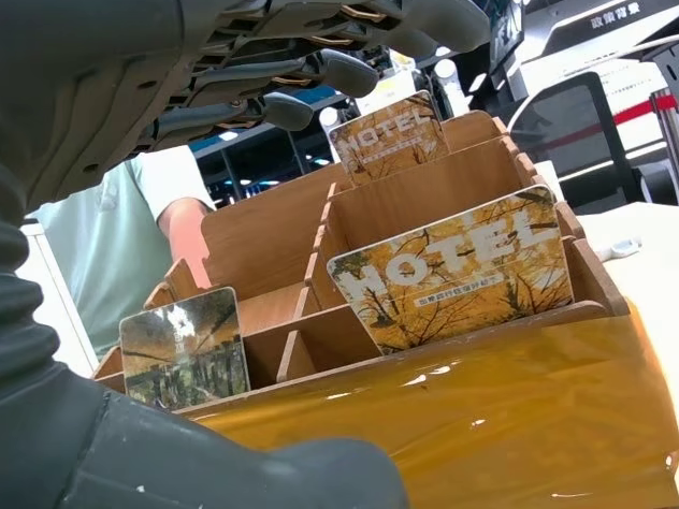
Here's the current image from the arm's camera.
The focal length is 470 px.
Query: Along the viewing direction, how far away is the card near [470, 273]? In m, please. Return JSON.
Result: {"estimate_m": 0.114}
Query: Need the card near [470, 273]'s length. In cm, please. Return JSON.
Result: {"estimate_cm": 5.3}
